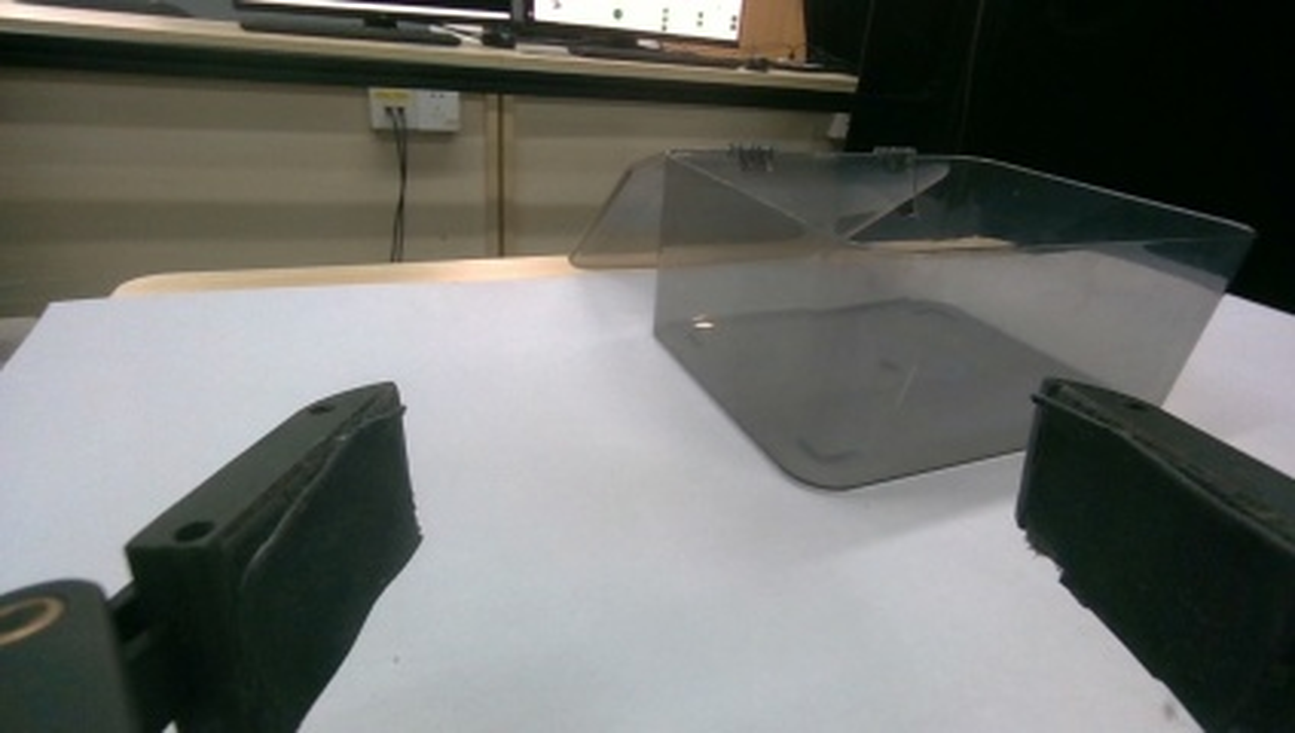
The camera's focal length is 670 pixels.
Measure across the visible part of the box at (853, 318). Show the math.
Real span ≈ 26.0 cm
Edge pixels: (653, 314), (1203, 326)
Apparent span = sqrt((1203 - 653)^2 + (326 - 314)^2) = 550 px
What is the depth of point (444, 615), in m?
0.191
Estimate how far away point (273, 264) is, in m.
1.344
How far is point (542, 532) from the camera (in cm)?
22.4
